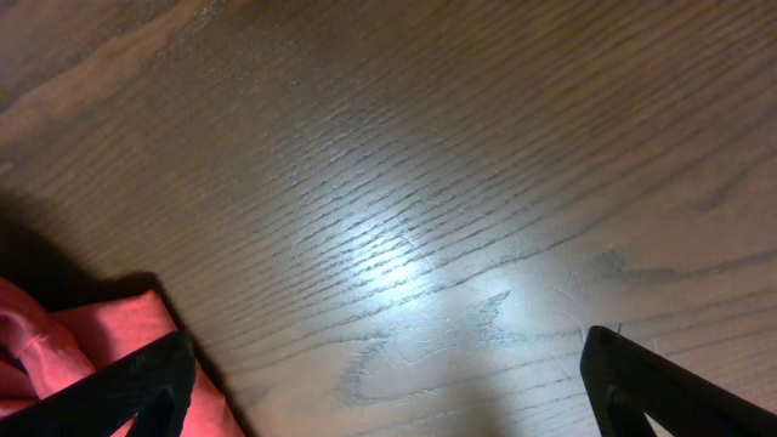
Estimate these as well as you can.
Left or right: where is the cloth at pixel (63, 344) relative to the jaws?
left

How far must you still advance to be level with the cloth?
80mm

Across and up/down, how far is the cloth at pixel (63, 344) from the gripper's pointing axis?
left 164mm and down 70mm

